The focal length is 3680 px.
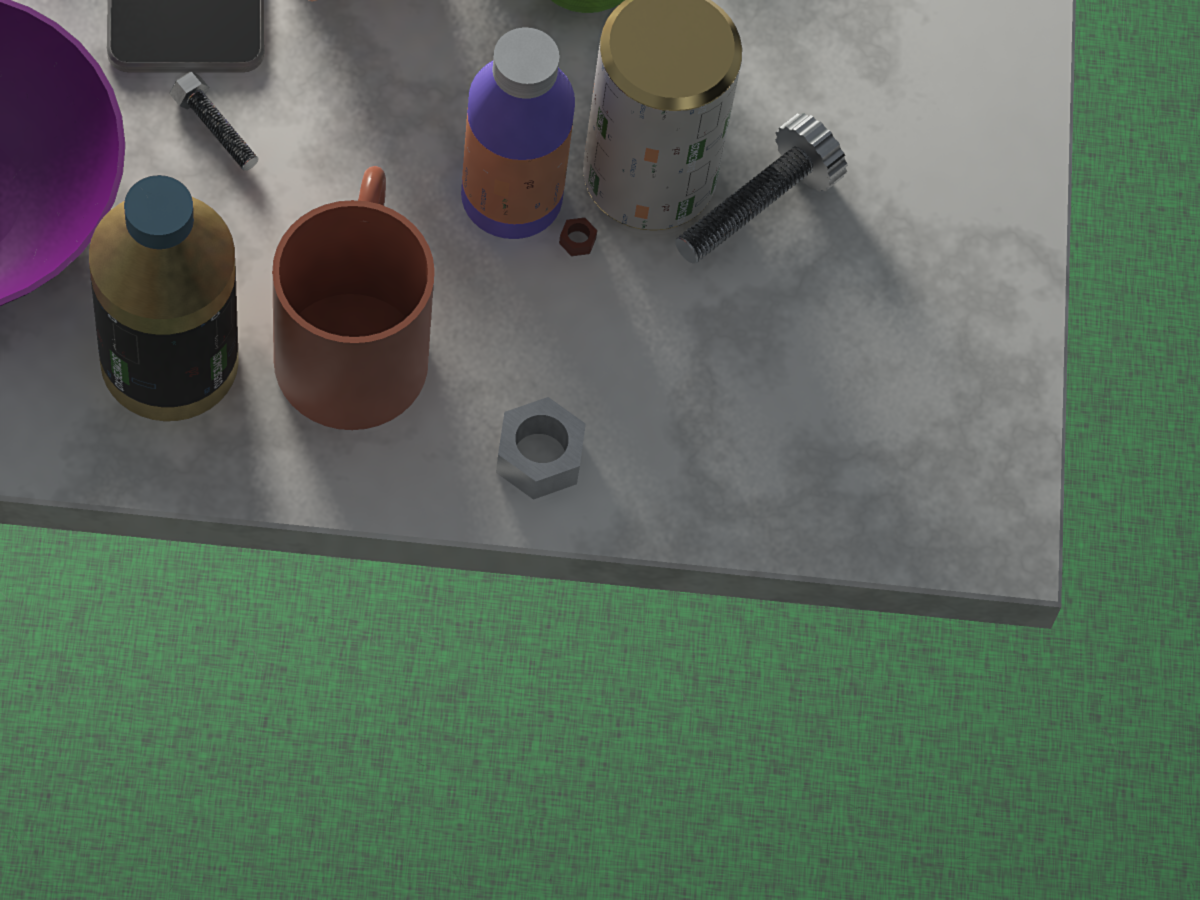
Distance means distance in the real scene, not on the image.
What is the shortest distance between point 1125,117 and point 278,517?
1299mm

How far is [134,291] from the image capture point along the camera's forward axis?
1.631 meters

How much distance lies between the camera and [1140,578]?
8.796ft

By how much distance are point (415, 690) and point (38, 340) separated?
89.7cm

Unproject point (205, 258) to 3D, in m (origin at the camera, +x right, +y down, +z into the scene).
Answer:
(-0.175, -0.085, 1.634)

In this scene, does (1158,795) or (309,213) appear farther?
(1158,795)

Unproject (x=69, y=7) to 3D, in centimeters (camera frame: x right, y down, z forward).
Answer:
(-26.3, -21.9, 182.3)

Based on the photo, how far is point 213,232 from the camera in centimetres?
164.2

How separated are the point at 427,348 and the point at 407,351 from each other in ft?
0.115

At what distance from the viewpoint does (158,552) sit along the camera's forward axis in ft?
8.639

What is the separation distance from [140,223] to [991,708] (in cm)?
116.5

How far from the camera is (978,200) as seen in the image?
1.814 m

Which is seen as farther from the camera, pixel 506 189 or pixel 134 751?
pixel 134 751

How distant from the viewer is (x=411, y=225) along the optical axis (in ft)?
5.518

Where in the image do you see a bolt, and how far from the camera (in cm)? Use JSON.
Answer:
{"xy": [795, 165], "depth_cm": 178.5}

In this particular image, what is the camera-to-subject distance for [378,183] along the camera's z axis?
1705mm

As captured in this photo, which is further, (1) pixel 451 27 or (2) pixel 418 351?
(1) pixel 451 27

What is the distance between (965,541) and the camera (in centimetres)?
173.3
